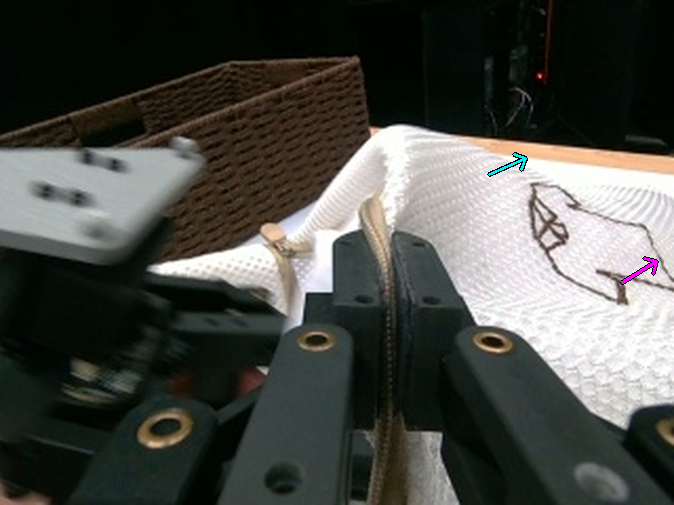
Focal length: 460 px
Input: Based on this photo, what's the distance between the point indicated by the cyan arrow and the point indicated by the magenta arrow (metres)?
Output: about 0.270 m
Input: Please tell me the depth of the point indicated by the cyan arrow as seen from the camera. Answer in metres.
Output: about 0.469 m
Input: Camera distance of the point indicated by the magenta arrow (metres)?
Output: about 0.221 m
